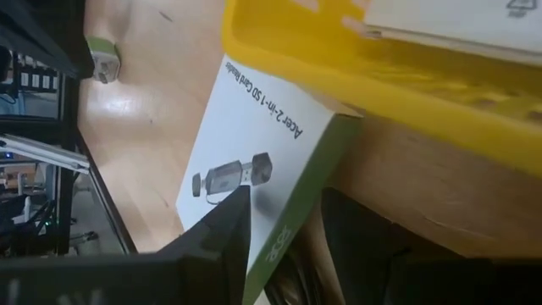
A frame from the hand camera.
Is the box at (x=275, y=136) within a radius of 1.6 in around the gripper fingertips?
Yes.

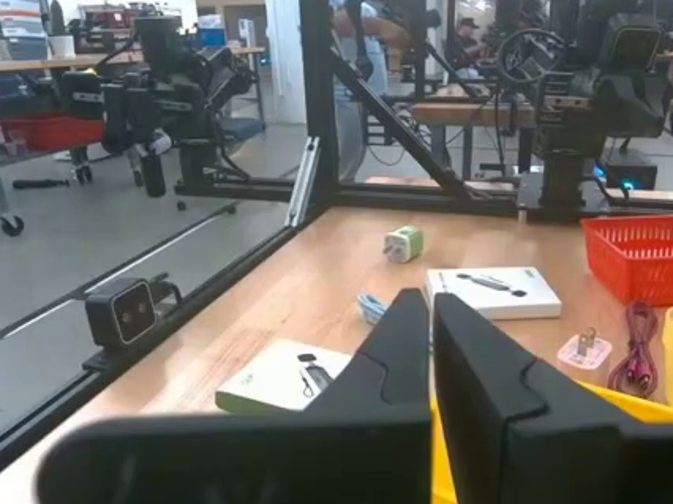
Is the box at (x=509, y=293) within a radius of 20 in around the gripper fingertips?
Yes.

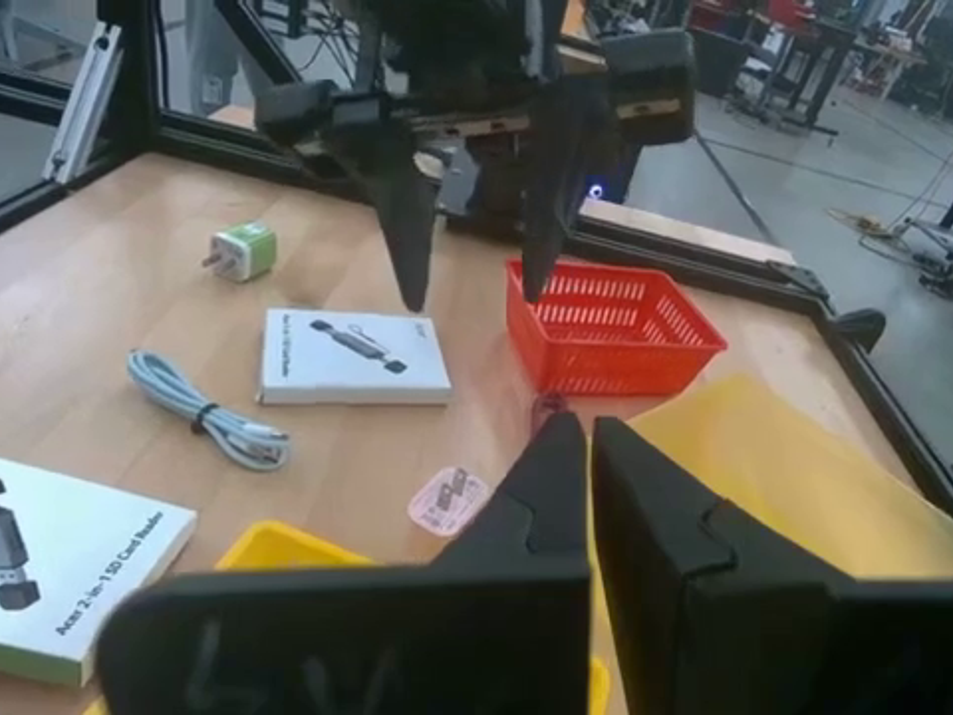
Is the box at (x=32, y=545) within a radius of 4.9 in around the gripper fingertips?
No.

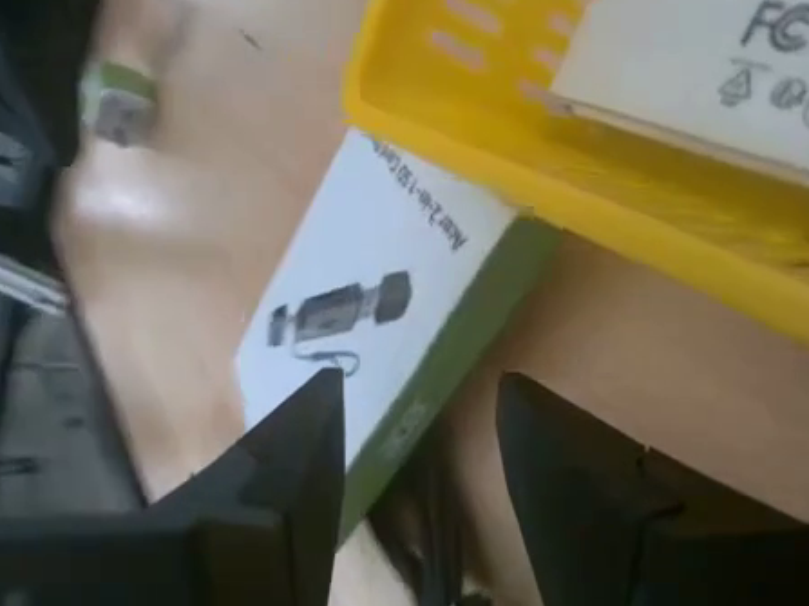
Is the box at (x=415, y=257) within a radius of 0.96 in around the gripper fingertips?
No.

